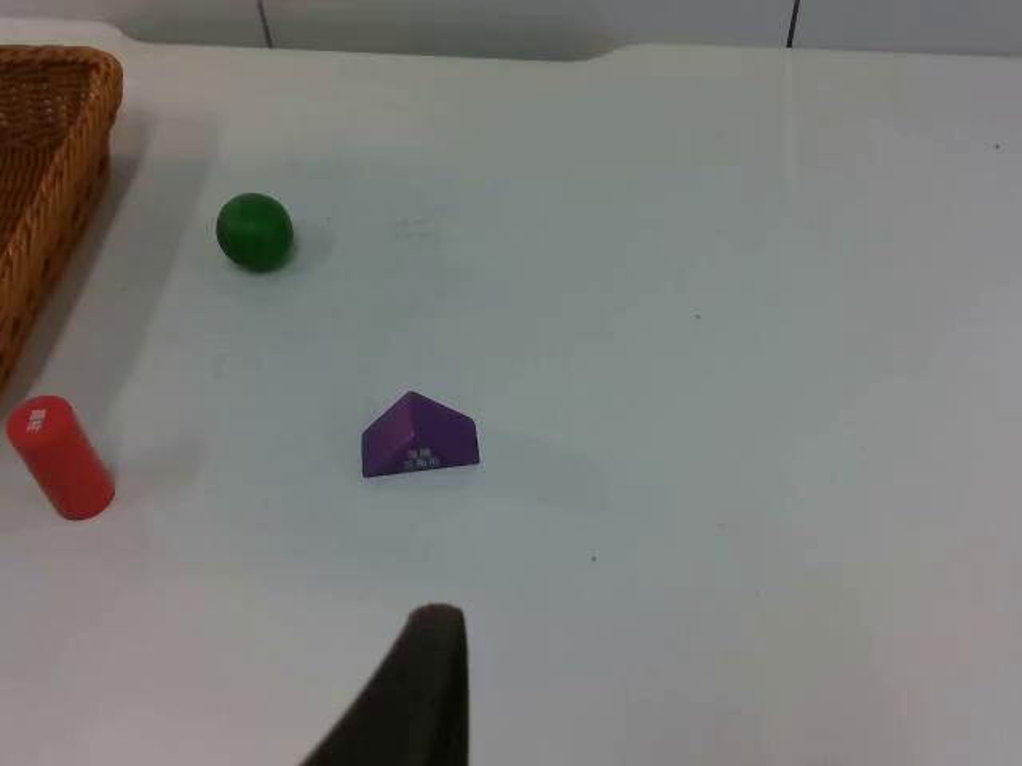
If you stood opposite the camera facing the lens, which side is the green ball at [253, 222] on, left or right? right
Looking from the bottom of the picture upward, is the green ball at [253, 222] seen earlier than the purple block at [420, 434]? no
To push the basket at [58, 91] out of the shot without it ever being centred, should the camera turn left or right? right
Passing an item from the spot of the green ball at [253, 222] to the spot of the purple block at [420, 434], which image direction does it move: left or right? right
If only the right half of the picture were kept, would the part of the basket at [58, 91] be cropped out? yes
